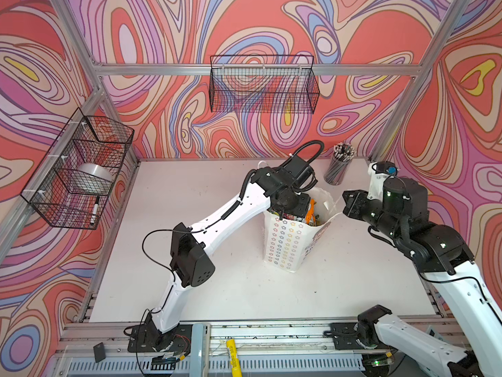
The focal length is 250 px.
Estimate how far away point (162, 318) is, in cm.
60.8
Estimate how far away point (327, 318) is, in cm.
79.9
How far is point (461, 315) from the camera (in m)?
0.411
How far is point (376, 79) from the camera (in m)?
0.980
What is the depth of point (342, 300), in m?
0.830
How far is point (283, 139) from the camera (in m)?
1.209
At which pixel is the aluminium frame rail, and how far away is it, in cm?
(214, 69), 90.1 cm
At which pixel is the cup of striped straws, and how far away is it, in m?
(344, 153), 1.016 m
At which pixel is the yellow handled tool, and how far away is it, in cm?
(230, 343), 71.9 cm
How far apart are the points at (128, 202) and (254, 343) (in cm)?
73.7
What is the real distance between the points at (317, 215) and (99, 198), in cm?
71.9
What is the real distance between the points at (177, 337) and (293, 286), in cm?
39.9
